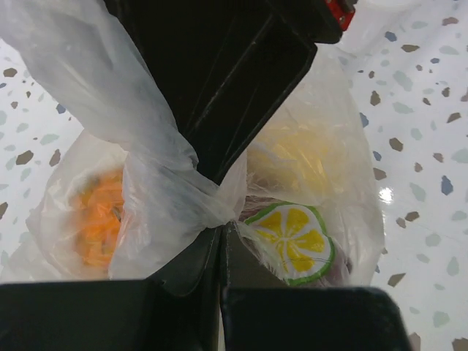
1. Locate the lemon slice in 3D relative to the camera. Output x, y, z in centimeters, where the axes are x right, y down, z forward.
(3.3, 3.2, 18.4)
